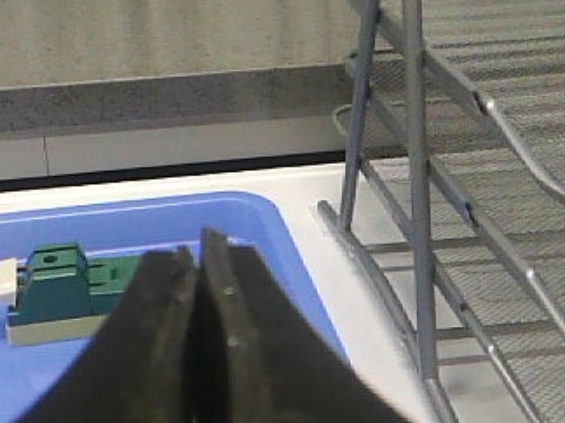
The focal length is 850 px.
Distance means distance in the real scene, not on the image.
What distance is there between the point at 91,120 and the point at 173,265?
0.62 meters

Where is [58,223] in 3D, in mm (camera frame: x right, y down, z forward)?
(-163, 10, 617)

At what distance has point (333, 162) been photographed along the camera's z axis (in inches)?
30.28

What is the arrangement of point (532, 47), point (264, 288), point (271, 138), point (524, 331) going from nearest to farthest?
point (264, 288), point (524, 331), point (532, 47), point (271, 138)

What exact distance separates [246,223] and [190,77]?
0.14m

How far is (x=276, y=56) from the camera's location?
0.74 m

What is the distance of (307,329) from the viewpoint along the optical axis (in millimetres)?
94

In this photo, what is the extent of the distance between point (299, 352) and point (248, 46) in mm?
698

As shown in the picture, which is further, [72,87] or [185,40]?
[185,40]

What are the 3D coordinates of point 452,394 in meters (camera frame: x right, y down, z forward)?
(0.094, 0.101, 0.510)

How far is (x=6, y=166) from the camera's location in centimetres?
71.2

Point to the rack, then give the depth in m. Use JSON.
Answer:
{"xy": [544, 181], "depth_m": 0.373}

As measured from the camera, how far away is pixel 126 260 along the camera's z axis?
56.5cm

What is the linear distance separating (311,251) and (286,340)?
1.802 feet

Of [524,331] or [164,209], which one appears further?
[164,209]

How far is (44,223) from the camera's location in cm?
61.5

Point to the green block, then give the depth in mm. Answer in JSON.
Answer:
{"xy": [65, 289], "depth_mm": 521}

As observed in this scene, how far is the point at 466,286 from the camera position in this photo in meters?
0.58

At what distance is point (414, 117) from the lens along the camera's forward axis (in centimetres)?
45.7
